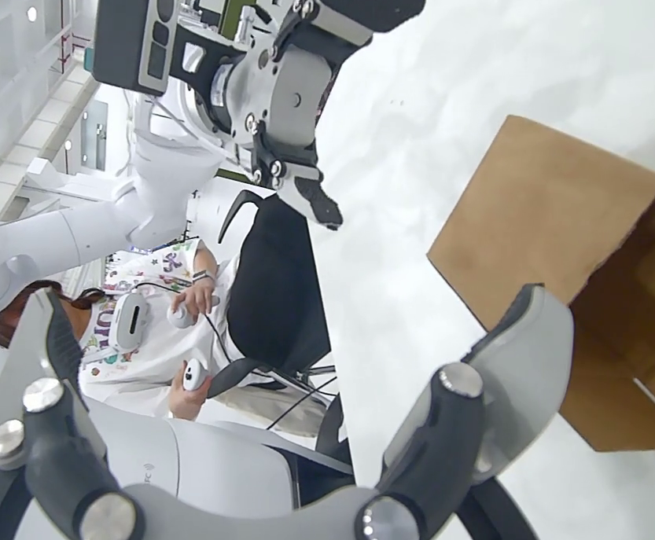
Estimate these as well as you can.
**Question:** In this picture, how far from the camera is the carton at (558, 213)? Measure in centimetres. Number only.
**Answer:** 15

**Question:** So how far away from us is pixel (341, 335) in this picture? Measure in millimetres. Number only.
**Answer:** 475

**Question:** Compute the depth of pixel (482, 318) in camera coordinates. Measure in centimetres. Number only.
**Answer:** 18

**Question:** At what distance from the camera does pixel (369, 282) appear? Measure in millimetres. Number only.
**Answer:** 433

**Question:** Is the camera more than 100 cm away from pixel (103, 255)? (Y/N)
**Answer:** N

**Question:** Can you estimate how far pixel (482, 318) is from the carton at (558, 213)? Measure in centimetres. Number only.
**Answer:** 5

